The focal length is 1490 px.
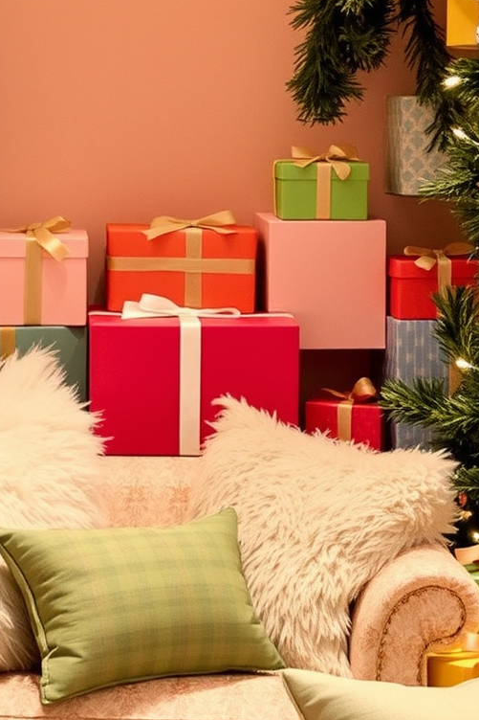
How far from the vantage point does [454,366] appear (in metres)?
3.46

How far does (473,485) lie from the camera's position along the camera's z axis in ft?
10.5

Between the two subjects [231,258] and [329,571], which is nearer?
[329,571]

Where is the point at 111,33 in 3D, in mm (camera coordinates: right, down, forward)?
(-326, -831, 3750)

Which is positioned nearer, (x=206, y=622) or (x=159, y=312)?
(x=206, y=622)

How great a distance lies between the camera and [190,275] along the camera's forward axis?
360cm

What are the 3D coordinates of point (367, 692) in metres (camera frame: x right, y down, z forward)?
(0.23, 0.60, 2.74)

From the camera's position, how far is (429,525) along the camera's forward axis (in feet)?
9.99

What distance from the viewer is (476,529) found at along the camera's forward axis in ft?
10.8

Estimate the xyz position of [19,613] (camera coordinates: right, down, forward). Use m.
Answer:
(-0.44, 0.51, 2.99)

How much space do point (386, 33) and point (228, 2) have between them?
45 centimetres

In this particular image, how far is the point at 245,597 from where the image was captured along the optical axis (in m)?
2.99

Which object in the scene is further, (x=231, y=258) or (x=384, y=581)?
(x=231, y=258)

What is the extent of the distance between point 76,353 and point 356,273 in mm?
698

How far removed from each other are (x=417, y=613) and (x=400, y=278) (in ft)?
3.03

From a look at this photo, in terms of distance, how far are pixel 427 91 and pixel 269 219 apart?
48 centimetres

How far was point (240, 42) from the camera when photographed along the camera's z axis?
3.78 metres

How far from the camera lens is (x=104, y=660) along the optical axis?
2.84 meters

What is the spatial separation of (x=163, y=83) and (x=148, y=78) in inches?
1.6

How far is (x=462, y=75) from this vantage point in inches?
123

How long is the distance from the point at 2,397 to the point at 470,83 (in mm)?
1198
